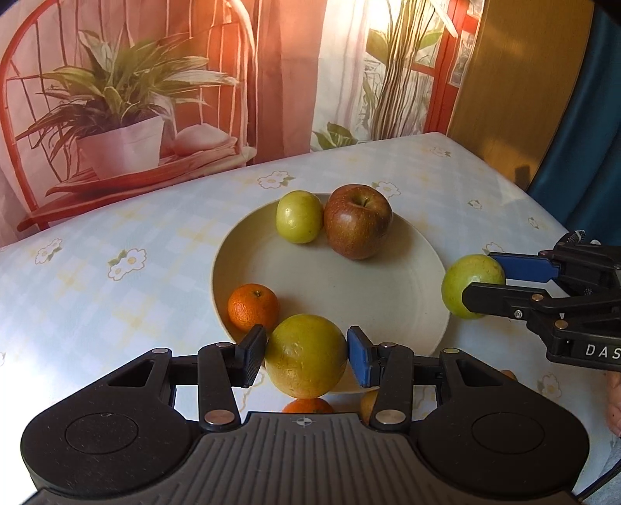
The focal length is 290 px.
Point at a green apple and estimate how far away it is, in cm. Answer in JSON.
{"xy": [300, 209], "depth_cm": 24.8}
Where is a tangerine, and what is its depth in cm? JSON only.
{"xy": [253, 304], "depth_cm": 19.4}
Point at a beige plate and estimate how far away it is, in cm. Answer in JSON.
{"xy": [389, 293], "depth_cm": 24.5}
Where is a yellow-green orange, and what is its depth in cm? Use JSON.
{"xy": [307, 348], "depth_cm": 13.3}
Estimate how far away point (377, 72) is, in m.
0.45
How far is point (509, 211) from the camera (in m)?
0.35
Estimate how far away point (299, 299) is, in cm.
23.6
